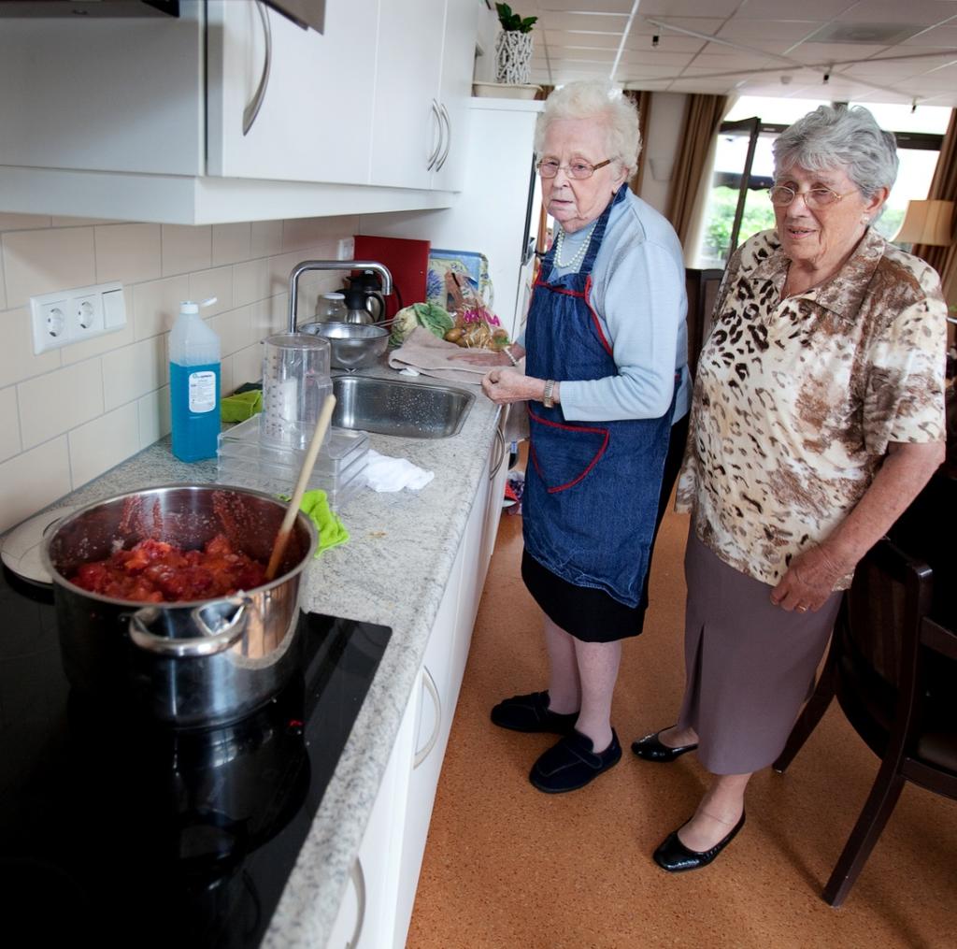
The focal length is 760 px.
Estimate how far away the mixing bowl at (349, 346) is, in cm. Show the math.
Edge pixels: (298, 331), (389, 333)
Physical size ≈ 24.1 cm
Apparent size = √((389 − 298)² + (333 − 331)²) = 91 px
Distance from the camera = focal length × physical size ÷ apparent size = 760 × 24.1 ÷ 91 = 201.3 cm
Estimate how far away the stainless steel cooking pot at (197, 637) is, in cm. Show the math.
Edge pixels: (44, 553), (314, 553)
Physical size ≈ 24.3 cm
Apparent size = 314 − 44 = 270 px
Distance from the camera = focal length × physical size ÷ apparent size = 760 × 24.3 ÷ 270 = 68.4 cm
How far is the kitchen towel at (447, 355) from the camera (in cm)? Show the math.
Edge pixels: (392, 350), (481, 380)
Physical size ≈ 25.6 cm
Apparent size = √((481 − 392)² + (380 − 350)²) = 94 px
Distance from the camera = focal length × physical size ÷ apparent size = 760 × 25.6 ÷ 94 = 207.0 cm
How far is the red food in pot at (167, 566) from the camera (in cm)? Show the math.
Edge pixels: (68, 575), (266, 568)
Physical size ≈ 22.1 cm
Apparent size = √((266 − 68)² + (575 − 568)²) = 198 px
Distance from the camera = focal length × physical size ÷ apparent size = 760 × 22.1 ÷ 198 = 84.8 cm
